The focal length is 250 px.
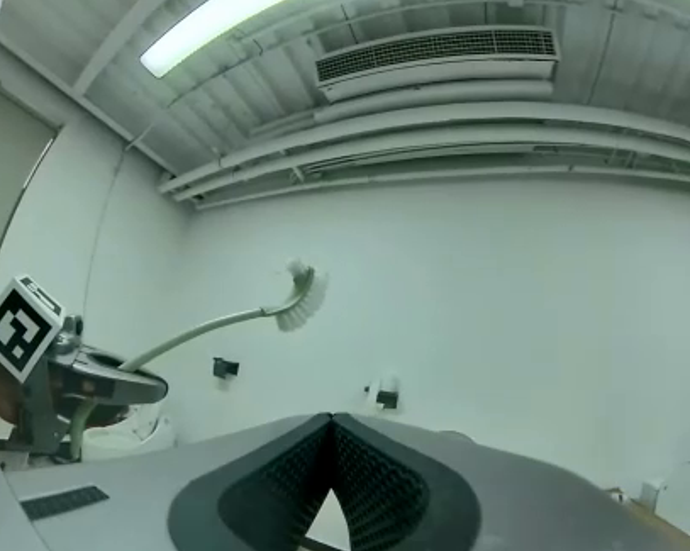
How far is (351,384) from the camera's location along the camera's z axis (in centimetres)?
136.6

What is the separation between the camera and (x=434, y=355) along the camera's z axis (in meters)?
1.284

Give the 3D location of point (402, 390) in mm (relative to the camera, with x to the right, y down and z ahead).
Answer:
(307, 606, 1270)

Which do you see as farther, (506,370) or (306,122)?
(306,122)

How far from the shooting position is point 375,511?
2.62 inches

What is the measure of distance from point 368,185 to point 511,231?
3.291ft

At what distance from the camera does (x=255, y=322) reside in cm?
172.0

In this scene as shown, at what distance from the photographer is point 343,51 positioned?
1132mm

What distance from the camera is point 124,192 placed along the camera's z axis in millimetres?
1783

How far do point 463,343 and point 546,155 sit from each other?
137.0cm

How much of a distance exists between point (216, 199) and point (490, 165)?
235.6cm

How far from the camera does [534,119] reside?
117.8 cm

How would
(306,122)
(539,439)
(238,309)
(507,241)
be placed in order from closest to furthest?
(539,439) < (507,241) < (306,122) < (238,309)

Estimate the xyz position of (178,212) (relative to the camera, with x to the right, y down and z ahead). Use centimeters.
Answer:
(-168.3, -65.2, 231.4)

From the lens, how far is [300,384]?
1.461 meters

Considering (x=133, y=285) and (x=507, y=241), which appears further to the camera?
(x=133, y=285)

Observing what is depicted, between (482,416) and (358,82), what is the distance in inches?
73.50

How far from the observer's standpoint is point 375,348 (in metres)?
1.398

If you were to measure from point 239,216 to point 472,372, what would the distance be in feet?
7.019

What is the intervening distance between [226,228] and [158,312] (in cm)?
104.5

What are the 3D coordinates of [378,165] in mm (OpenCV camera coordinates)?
(247, -798, 1783)

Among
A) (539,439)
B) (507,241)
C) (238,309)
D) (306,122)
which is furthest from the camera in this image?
(238,309)

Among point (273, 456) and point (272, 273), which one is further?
point (272, 273)
